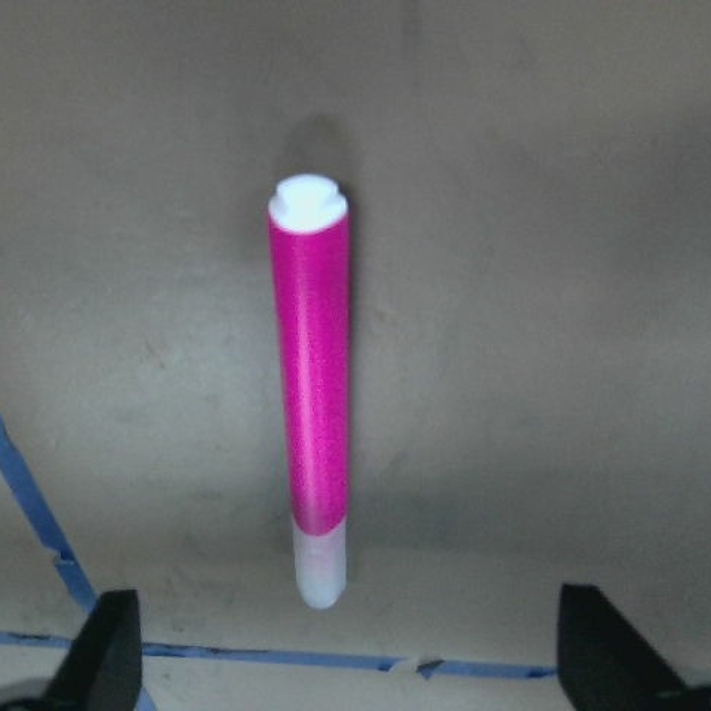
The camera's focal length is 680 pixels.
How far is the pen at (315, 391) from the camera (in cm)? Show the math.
Actual size ≈ 1.5 cm
Edges: (283, 393), (348, 390)
Size in the image = √((348 - 283)² + (393 - 390)²) = 65 px
Distance from the camera = focal length × actual size / size in the image = 680 × 1.5 / 65 = 15.7 cm
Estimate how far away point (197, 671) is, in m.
0.274
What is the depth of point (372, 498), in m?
0.194
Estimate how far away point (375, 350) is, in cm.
16.1
